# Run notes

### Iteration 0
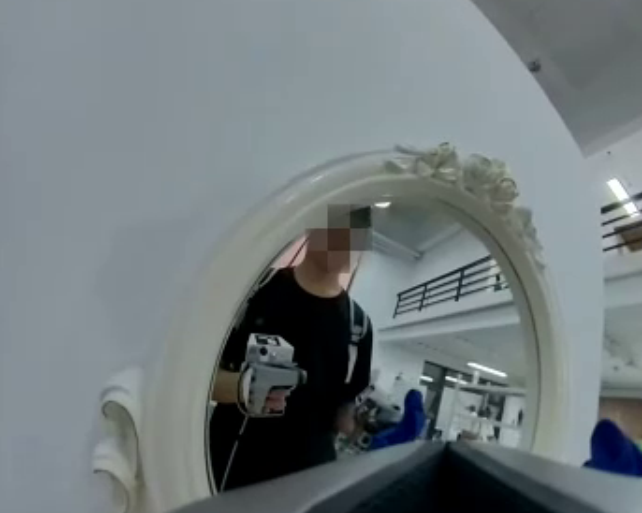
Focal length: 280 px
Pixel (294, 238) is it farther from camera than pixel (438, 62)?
No.

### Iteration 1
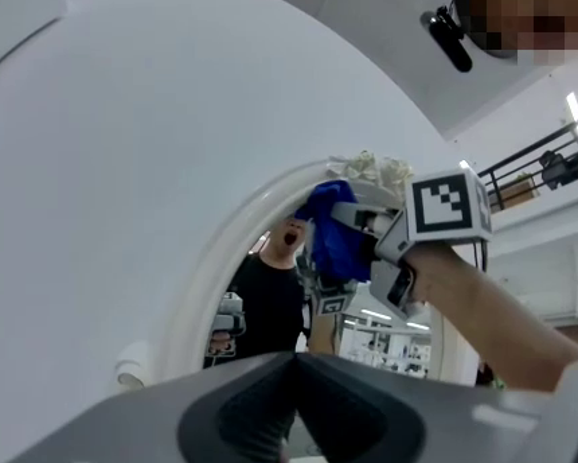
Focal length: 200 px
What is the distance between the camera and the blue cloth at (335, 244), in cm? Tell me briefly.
It's about 29.1 centimeters away.
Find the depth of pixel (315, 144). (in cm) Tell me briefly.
It's about 33.9 centimeters away.

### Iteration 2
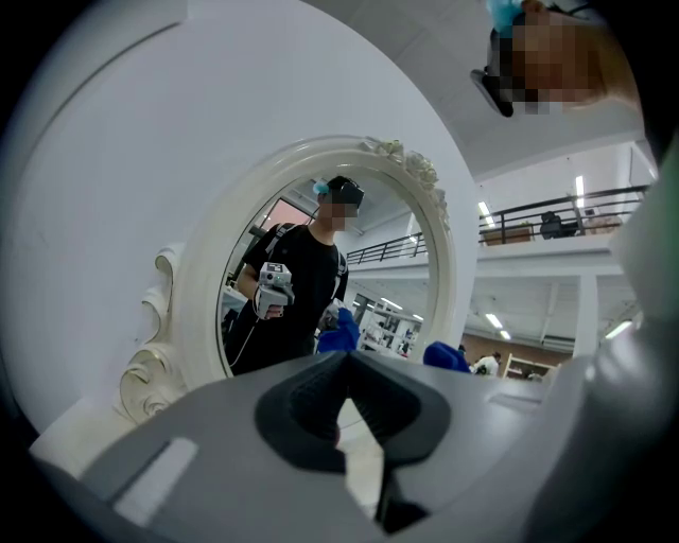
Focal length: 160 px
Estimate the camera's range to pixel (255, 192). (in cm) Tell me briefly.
Its depth is about 18.6 centimeters.
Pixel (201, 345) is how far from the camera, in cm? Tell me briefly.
The camera is 16.0 centimeters from pixel (201, 345).
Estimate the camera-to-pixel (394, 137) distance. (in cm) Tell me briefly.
The camera is 33.4 centimeters from pixel (394, 137).
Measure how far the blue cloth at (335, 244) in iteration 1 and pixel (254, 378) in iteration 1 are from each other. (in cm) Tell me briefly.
Just about 23.8 centimeters.
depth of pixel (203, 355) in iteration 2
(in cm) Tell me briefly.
About 16.1 centimeters.
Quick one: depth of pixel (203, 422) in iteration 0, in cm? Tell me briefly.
Maybe 24.7 centimeters.
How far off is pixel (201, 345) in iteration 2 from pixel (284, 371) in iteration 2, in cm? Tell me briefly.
About 18.5 centimeters apart.
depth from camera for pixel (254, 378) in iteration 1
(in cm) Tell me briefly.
About 7.1 centimeters.
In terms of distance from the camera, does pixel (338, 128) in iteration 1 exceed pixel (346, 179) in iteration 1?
Yes.
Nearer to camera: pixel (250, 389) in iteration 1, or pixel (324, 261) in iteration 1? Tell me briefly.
I'd say pixel (250, 389) in iteration 1.
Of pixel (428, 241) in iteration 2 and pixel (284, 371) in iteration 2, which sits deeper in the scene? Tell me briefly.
Pixel (428, 241) in iteration 2.
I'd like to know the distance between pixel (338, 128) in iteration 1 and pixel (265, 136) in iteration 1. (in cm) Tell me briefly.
17.3 centimeters
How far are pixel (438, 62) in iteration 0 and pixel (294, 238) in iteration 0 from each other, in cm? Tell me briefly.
About 47.7 centimeters apart.
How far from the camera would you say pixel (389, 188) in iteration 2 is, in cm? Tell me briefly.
Maybe 36.4 centimeters.
